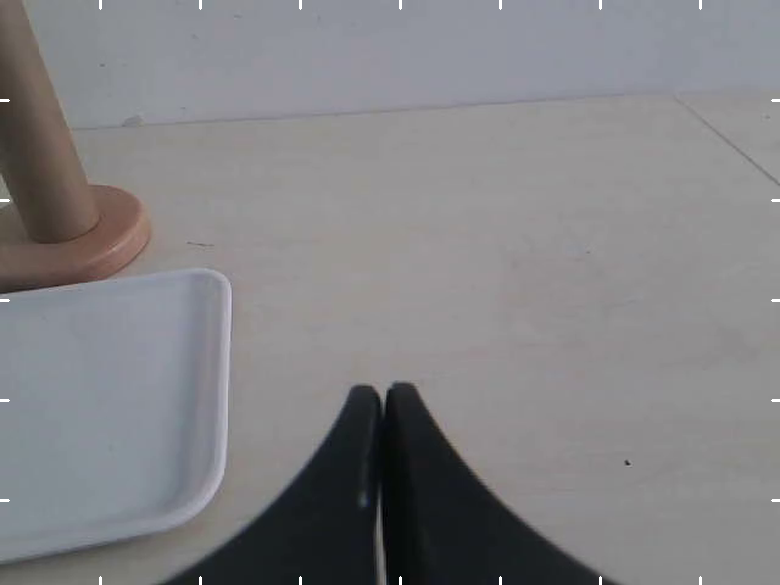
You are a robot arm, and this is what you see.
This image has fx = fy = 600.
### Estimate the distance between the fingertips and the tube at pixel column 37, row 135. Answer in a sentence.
That's about 14.2 inches.

